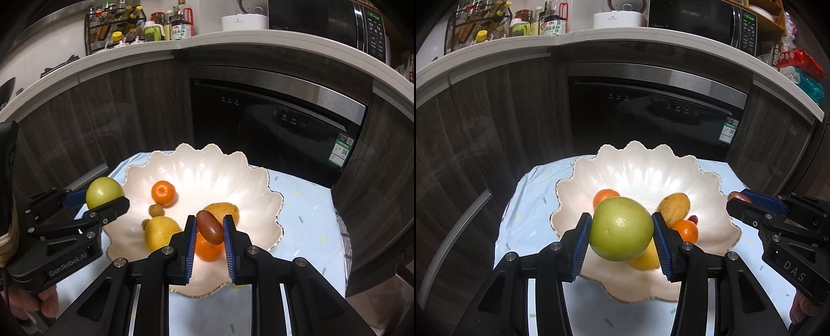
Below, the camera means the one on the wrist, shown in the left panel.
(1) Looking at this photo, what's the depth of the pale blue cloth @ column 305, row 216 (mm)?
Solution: Around 266 millimeters.
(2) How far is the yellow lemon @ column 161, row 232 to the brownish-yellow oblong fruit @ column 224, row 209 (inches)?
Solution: Just about 4.0 inches.
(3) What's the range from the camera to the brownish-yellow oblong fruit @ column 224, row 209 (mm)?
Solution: Roughly 243 millimeters.
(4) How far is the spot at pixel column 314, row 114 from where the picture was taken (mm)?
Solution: 304 millimeters from the camera.
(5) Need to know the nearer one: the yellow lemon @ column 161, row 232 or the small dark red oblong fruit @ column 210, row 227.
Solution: Should be the small dark red oblong fruit.
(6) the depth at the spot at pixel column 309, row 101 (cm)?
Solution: Depth: 29.2 centimeters.
